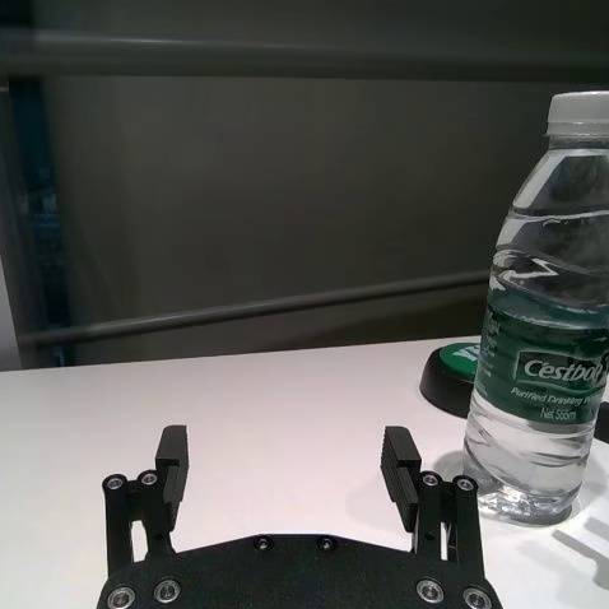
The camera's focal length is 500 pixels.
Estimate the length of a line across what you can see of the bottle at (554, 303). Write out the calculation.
Actual size ≈ 22.6 cm
Edge pixels: (507, 517), (601, 92)
Size in the image = √((601 − 507)² + (517 − 92)²) = 435 px
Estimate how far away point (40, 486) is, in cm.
32.4
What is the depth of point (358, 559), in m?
0.101
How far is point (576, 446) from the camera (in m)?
0.256
